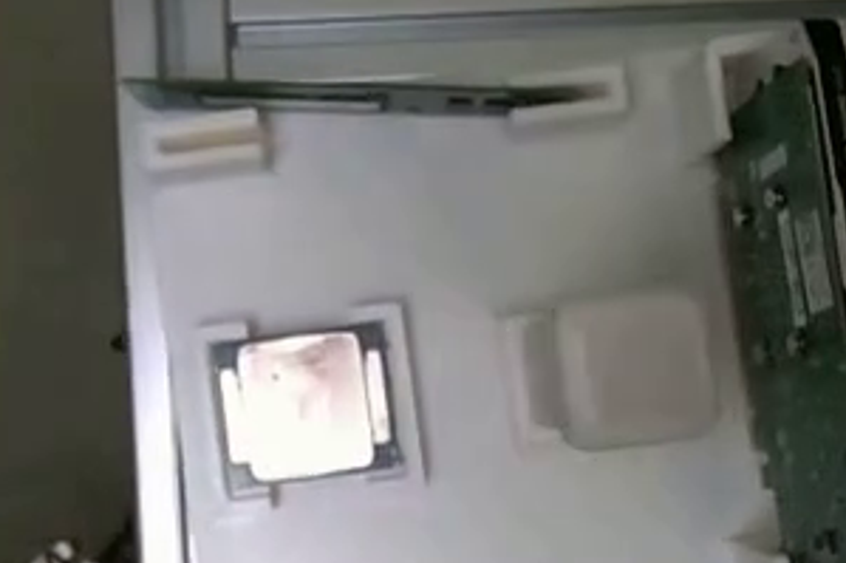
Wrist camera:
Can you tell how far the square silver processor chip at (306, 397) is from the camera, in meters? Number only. 0.333
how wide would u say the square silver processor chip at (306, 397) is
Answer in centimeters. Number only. 5.0
